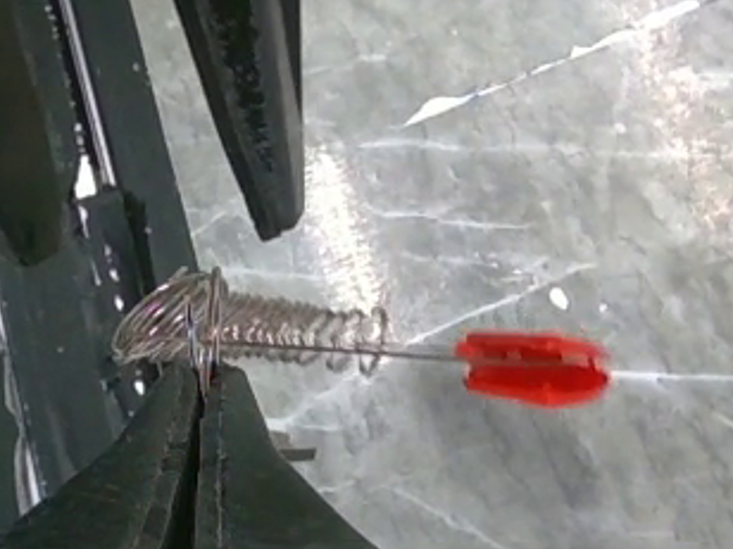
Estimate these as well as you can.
Say whether pixel <15, 174> sits closer to the lens than pixel <729, 207> does. Reply YES or NO.
YES
Along the viewing direction, how far away is pixel <327, 490>, in centimetres?
approximately 36.4 cm
Please tell me the depth of pixel <210, 1> as seen from the camera. [centimetres]
approximately 8.5 cm
how far away is pixel <729, 207> from pixel <15, 174>
[centimetres]
approximately 28.4 cm
Quick sanity check: pixel <667, 312> more than 70 cm out from the camera? Reply YES or NO.
NO
Depth estimate for pixel <153, 272>, please. [centimetres]
approximately 40.2 cm
